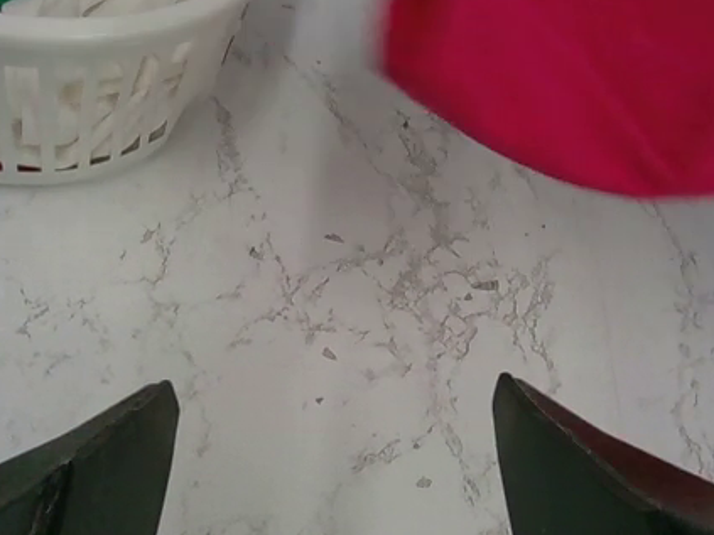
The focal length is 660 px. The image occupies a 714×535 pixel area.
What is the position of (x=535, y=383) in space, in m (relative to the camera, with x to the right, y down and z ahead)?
(0.133, 0.087, 0.491)

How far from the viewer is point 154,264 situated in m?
0.426

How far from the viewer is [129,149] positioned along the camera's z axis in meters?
0.425

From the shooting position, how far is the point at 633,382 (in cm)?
52.7

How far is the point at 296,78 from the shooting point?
54.6 centimetres

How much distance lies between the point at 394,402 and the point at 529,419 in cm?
32.6

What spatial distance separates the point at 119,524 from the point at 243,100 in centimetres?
44.6

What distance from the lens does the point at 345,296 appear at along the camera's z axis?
46.7 centimetres

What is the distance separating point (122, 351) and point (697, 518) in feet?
1.202

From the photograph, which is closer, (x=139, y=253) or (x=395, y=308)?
(x=139, y=253)

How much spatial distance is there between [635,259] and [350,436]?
0.328m

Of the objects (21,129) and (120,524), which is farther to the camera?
(21,129)

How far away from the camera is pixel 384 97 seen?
0.573 metres

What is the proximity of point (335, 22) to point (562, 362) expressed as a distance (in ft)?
1.142

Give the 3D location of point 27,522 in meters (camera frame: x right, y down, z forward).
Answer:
(-0.040, 0.031, 0.077)

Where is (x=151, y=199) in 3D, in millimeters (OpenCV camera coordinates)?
(-139, -45, 446)

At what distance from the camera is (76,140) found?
38.0cm

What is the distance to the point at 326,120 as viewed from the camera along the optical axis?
0.536 meters

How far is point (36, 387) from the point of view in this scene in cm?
36.4

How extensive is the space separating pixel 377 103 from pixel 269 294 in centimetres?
21.1

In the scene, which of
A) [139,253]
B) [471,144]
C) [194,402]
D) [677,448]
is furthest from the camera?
[471,144]

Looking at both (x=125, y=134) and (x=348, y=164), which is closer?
(x=125, y=134)

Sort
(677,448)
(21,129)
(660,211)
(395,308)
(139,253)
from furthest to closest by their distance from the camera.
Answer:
(660,211), (677,448), (395,308), (139,253), (21,129)
